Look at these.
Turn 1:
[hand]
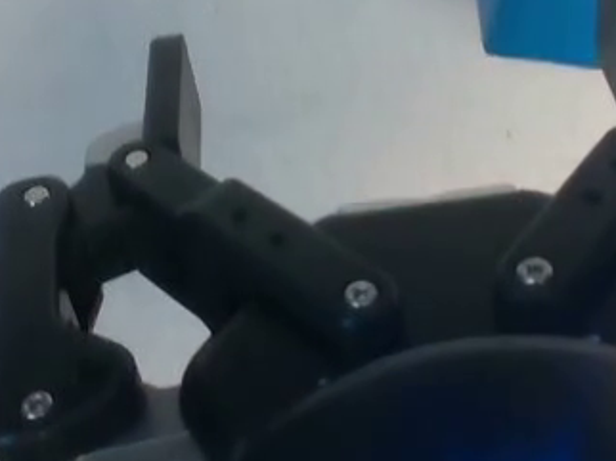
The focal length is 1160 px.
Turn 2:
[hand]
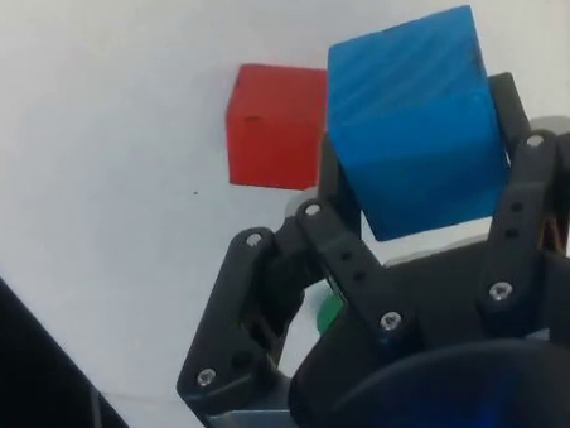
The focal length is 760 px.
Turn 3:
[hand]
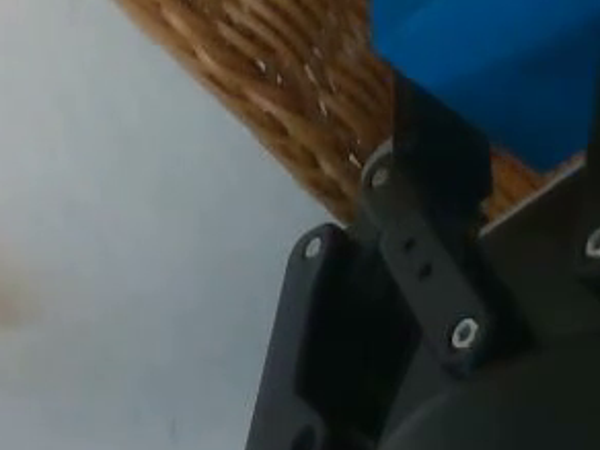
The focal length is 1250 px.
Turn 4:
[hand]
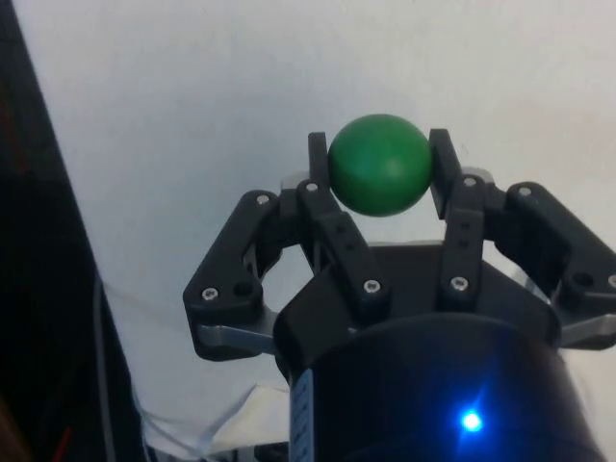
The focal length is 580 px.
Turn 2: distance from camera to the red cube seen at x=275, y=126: 401 mm
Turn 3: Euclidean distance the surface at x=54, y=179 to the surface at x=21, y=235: 27 mm
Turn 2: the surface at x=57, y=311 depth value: 614 mm
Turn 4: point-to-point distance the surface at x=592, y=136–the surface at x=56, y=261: 1188 mm
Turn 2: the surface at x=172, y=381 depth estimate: 664 mm
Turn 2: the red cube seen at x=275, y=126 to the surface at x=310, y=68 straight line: 51 mm
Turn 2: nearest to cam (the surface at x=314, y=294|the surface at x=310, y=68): the surface at x=310, y=68
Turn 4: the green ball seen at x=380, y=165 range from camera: 198 mm
